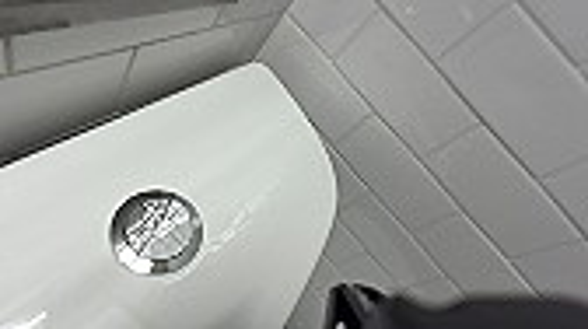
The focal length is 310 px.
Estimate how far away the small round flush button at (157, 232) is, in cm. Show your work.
Real size ≈ 5.8 cm
Endpoints: (157, 190), (157, 274)
Size in pixels = 274 − 190 = 84 px
Distance from the camera = focal length × real size ÷ size in pixels = 310 × 5.8 ÷ 84 = 21.4 cm
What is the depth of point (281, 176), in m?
0.300
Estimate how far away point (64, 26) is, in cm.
17.2
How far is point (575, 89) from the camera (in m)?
0.263
